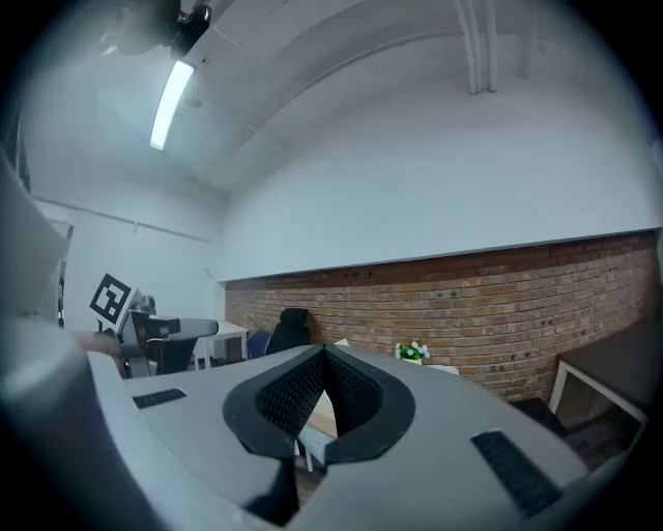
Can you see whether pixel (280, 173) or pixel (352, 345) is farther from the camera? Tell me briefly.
For pixel (280, 173) versus pixel (352, 345), the deeper object is pixel (280, 173).

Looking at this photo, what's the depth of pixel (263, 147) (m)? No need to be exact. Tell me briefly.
Pixel (263, 147) is at a depth of 1.8 meters.

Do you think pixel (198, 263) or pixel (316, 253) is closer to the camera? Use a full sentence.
Measured from the camera, the closer of pixel (198, 263) and pixel (316, 253) is pixel (316, 253).

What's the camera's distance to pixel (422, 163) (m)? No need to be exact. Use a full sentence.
From the viewpoint of this photo, pixel (422, 163) is 0.9 meters away.

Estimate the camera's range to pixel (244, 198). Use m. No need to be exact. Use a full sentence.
The distance between the camera and pixel (244, 198) comes out to 2.2 meters.

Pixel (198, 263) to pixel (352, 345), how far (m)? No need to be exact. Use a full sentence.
A straight line from pixel (198, 263) to pixel (352, 345) would be 2.7 meters long.

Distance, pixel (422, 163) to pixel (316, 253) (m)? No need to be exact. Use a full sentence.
A straight line from pixel (422, 163) to pixel (316, 253) would be 1.0 meters long.

